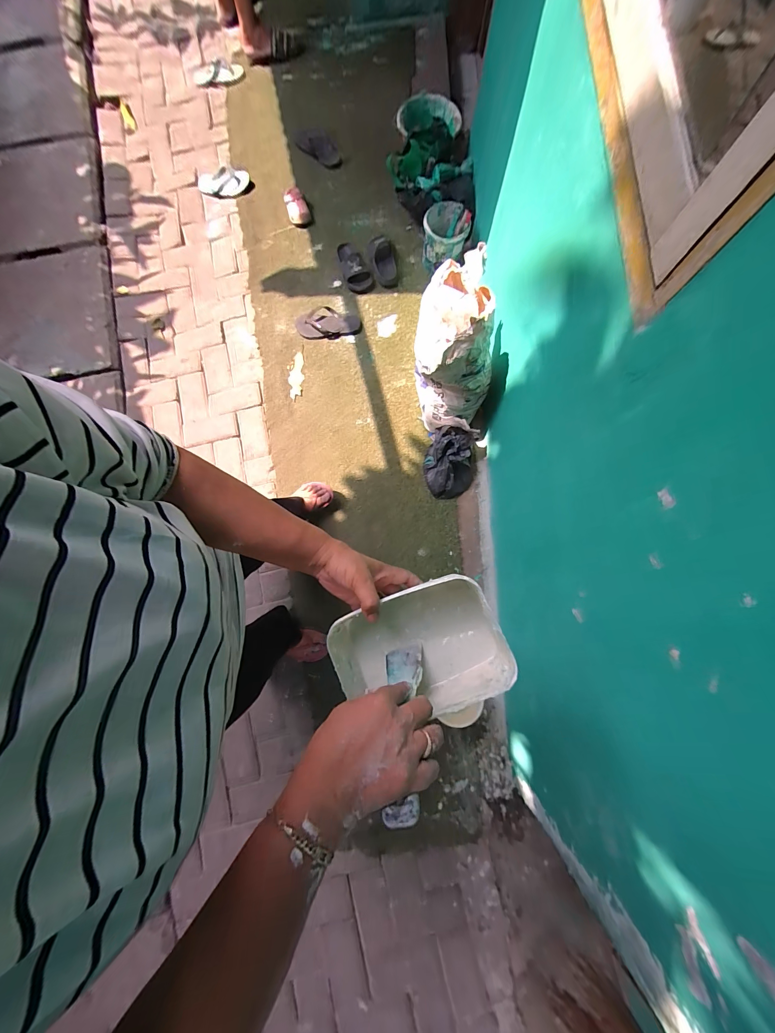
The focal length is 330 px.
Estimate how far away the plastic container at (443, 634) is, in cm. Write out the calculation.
Edges: (341, 686), (499, 624)
Physical size: about 21.6 cm
Size in pixels = sqrt((499 - 341)^2 + (686 - 624)^2) = 170 px
Distance from the camera = focal length * physical size / size in pixels = 330 * 21.6 / 170 = 41.9 cm
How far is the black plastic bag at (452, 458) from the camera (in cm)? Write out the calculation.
Edges: (448, 426), (448, 500)
Physical size: about 25.0 cm
Size in pixels = 500 - 426 = 74 px
Distance from the camera = focal length * physical size / size in pixels = 330 * 25.0 / 74 = 111.5 cm
